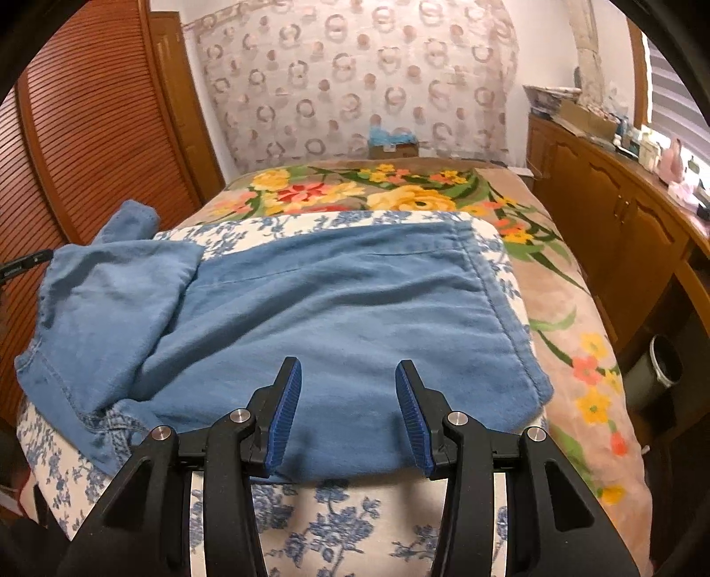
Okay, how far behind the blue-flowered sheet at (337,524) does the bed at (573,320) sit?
34.7 centimetres

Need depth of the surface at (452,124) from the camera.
152.7 centimetres

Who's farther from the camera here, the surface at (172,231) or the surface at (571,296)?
the surface at (571,296)

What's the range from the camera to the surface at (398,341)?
17.8 centimetres

